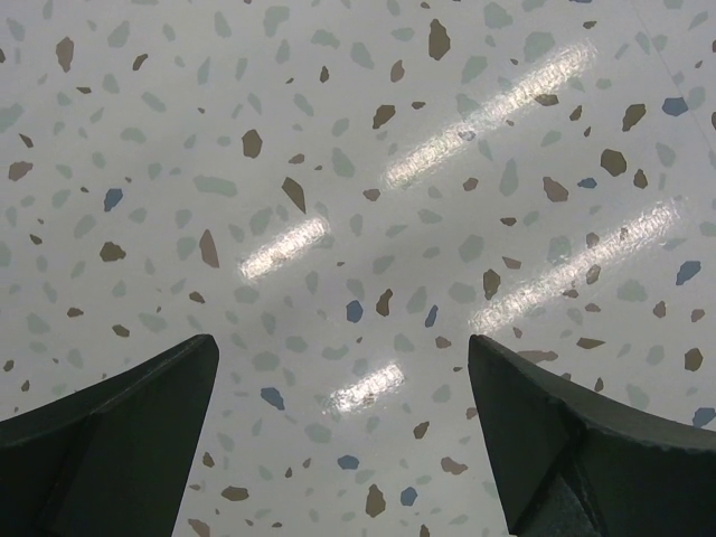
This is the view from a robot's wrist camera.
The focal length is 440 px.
the surface at (313, 38) distance to camera - 28.6 cm
the surface at (687, 355) depth value - 29.3 cm
the surface at (634, 86) distance from the surface at (357, 286) - 22.1 cm
measured depth of the surface at (257, 410) - 32.2 cm
true distance the surface at (479, 474) to the surface at (332, 457) - 10.8 cm
